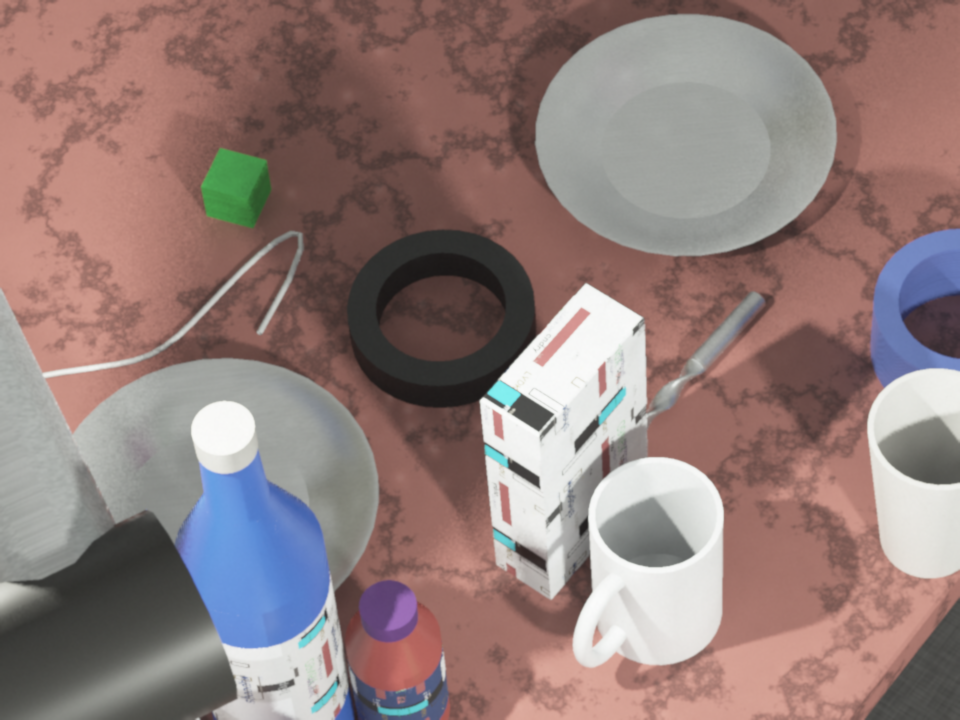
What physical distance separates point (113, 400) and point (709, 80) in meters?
0.42

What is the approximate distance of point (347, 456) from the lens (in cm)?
201.0

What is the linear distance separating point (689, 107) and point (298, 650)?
50.5cm

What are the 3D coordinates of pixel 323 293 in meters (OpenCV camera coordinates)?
(-0.093, -0.039, 2.090)

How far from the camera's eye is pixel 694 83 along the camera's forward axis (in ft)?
7.07

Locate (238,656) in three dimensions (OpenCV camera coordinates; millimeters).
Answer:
(-123, 151, 1800)

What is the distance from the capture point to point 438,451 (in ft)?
6.65

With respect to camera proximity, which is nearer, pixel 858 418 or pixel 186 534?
pixel 186 534

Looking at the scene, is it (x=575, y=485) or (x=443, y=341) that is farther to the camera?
(x=443, y=341)

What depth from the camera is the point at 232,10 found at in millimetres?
2211

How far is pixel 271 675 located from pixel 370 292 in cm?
31.9

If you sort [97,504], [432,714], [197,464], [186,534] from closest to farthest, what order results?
1. [97,504]
2. [186,534]
3. [432,714]
4. [197,464]

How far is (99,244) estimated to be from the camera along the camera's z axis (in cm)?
211.8

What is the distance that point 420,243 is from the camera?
2.08 m

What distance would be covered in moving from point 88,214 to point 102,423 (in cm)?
16.2

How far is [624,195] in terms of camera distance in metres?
2.11

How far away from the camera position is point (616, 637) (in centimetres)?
192.1
